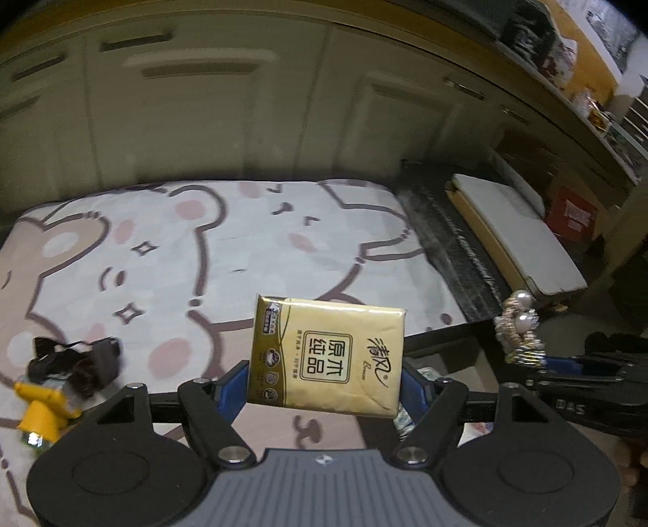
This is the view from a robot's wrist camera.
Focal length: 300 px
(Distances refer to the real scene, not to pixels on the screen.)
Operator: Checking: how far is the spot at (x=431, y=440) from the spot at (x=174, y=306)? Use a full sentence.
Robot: The actual distance between the spot at (x=431, y=440) and the spot at (x=174, y=306) is close to 30.7 centimetres.
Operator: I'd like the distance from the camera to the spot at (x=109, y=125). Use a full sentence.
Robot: The z-distance from the camera to the spot at (x=109, y=125) is 28.5 centimetres.
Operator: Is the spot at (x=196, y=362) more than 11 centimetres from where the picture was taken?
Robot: Yes.
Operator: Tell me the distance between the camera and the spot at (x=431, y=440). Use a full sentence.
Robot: The estimated depth of the spot at (x=431, y=440) from the camera is 6.3 centimetres.
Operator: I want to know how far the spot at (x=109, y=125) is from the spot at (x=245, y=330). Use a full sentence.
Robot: The real-world distance between the spot at (x=109, y=125) and the spot at (x=245, y=330) is approximately 33.9 centimetres.
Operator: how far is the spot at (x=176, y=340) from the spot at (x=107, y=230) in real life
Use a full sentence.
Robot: In the real scene, the spot at (x=107, y=230) and the spot at (x=176, y=340) are separated by 19.2 centimetres, point to point.
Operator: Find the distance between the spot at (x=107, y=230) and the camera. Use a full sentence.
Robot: The distance from the camera to the spot at (x=107, y=230) is 31.7 centimetres.
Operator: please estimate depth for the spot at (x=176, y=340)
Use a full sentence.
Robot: The distance between the lens and the spot at (x=176, y=340) is 27.8 centimetres.
